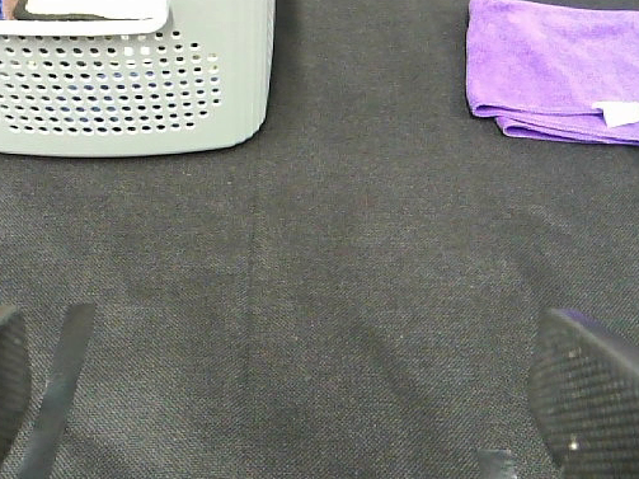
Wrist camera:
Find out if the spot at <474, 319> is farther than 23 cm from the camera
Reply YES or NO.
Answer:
YES
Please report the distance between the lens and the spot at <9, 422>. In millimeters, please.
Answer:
Somewhere near 102 mm.
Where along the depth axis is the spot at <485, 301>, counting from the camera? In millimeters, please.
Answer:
403 mm, roughly.
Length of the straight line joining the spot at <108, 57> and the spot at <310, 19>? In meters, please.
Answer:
I get 0.239 m.
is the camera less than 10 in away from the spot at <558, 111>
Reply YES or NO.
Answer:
NO
